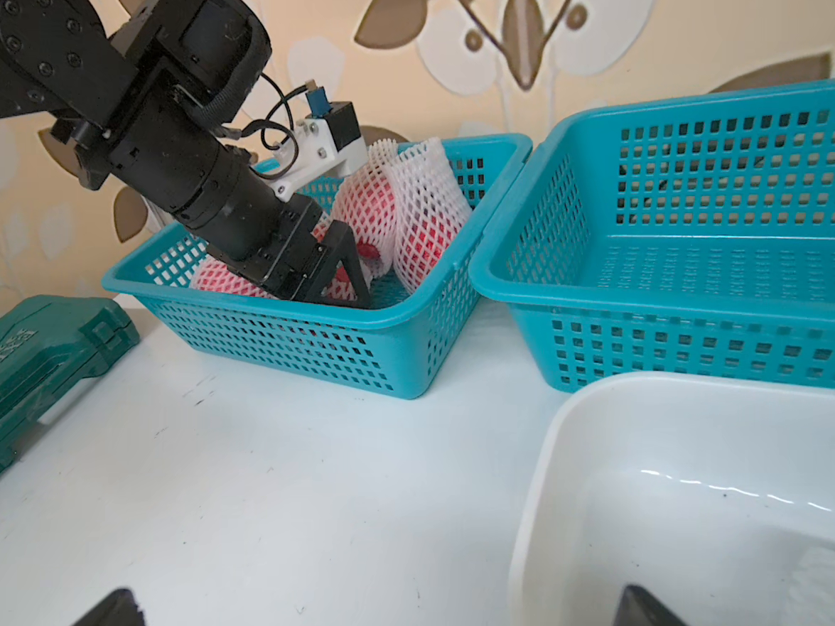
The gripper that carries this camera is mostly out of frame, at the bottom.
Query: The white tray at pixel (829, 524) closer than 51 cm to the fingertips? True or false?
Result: true
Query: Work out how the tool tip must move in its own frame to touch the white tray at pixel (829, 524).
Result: right by 21.8 cm, then down by 8.4 cm, then forward by 10.7 cm
